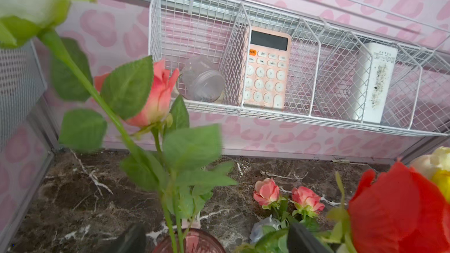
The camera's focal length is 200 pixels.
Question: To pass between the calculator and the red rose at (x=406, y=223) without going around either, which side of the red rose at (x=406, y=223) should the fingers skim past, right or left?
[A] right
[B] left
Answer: [B]

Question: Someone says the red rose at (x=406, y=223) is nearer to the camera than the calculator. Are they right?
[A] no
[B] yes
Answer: [B]

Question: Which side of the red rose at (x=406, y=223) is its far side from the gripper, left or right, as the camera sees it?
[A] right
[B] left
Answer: [A]

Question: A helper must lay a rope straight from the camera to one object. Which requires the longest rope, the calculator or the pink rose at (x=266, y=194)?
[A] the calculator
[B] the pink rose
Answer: [B]

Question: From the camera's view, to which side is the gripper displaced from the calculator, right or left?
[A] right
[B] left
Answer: [B]

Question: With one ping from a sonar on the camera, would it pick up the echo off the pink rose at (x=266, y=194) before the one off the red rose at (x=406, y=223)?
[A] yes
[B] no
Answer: [B]

